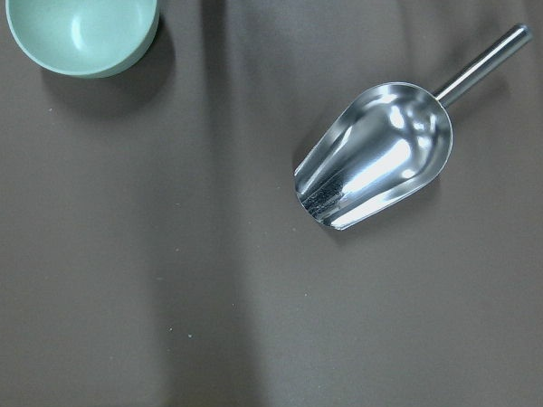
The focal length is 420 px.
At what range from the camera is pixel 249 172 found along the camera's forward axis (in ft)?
1.33

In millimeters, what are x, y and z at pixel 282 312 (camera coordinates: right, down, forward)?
(11, 104, 399)

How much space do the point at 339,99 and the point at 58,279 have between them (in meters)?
0.33

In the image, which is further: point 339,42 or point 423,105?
point 339,42

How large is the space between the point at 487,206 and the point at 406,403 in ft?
0.66

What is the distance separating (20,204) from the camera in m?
0.41

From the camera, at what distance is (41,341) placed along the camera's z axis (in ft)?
1.34

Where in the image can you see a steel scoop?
[374,156]

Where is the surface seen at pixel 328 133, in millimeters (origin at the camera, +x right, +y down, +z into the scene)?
(51, -64, 378)

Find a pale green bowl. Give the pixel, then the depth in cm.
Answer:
[80,27], 41.1 cm

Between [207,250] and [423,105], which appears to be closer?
[423,105]

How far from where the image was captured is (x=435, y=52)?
1.317 ft

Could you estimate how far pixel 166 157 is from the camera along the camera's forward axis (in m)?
0.41

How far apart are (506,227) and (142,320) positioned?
0.36m

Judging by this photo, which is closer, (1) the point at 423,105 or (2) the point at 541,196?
(1) the point at 423,105

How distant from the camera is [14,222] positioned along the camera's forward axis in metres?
0.41

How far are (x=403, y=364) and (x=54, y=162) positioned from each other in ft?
1.28

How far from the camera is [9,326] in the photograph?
1.349ft

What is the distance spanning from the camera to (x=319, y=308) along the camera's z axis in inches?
15.66
